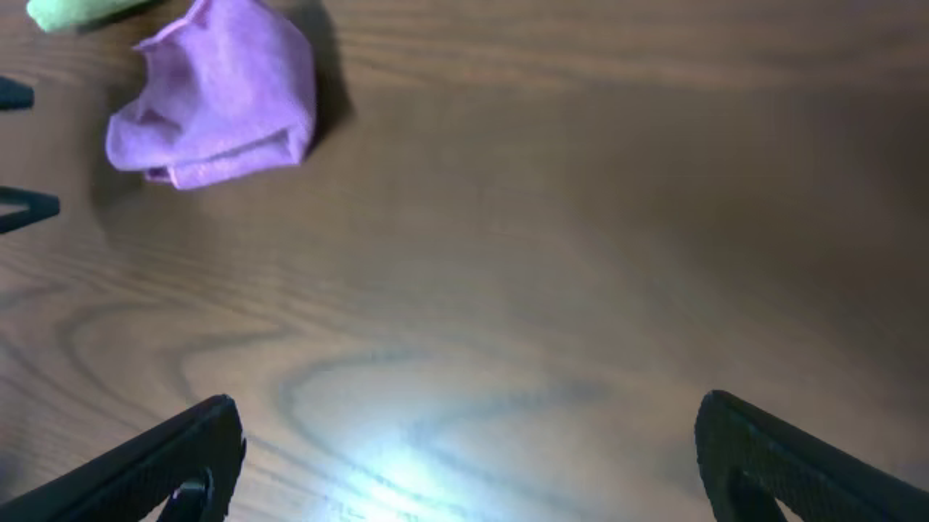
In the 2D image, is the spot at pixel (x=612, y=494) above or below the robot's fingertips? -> below
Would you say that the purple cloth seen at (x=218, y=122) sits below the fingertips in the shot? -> no
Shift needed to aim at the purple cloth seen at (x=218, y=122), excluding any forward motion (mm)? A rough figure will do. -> left 166 / up 24
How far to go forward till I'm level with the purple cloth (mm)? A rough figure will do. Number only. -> 255
